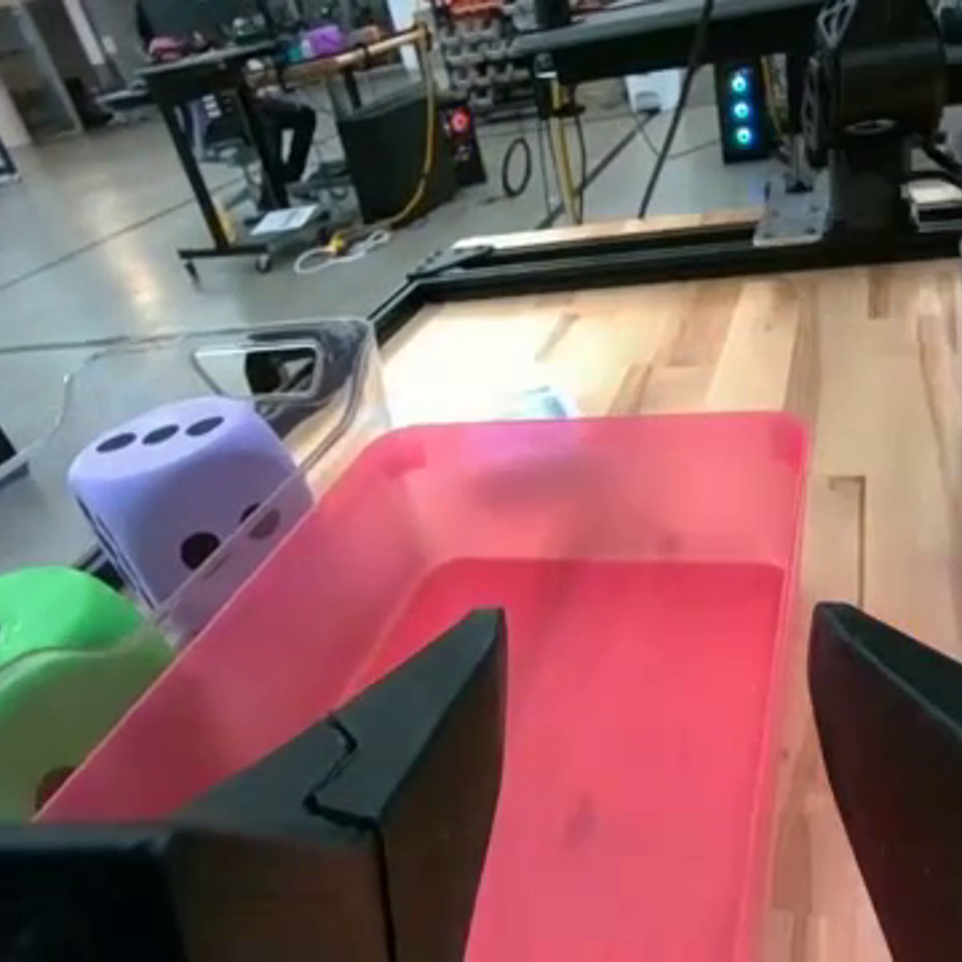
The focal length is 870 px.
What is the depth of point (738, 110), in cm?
388.2
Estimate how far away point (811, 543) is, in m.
0.366
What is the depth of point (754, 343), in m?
0.543
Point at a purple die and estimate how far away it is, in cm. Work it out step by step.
Pixel: (177, 476)
Endpoints: (100, 538), (276, 437)
Span in the image = sqrt((276 - 100)^2 + (538 - 437)^2) = 203 px
Physical span ≈ 8.4 cm
Depth = focal length * physical span / span in the image = 870 * 8.4 / 203 = 36.0 cm
